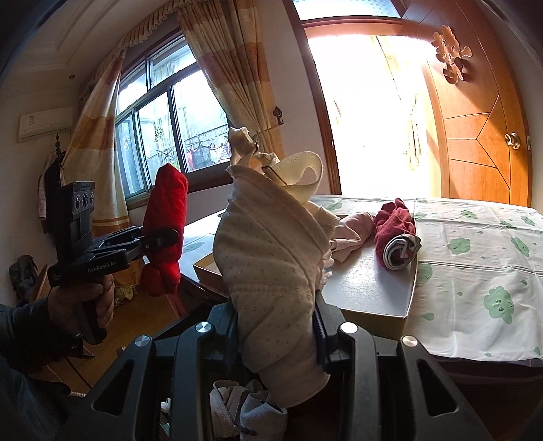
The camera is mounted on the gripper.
- What's the depth to point (159, 359)? (in mm) Answer in JSON.
- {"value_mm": 60}
- Can you tell me which is farther away, point (354, 136) or the white tray @ (370, 282)? Answer in JSON.
- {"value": "point (354, 136)"}
- how far between the white tray @ (370, 282) and the cream dotted roll @ (272, 244)
(in mm) Answer in JSON.
- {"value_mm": 186}
- the depth at the cream dotted roll @ (272, 244)? (in mm) Answer in JSON.
- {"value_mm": 91}
- Please report the distance between the lens and point (109, 190). (in mm) Answer in JSON.
- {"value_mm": 1449}
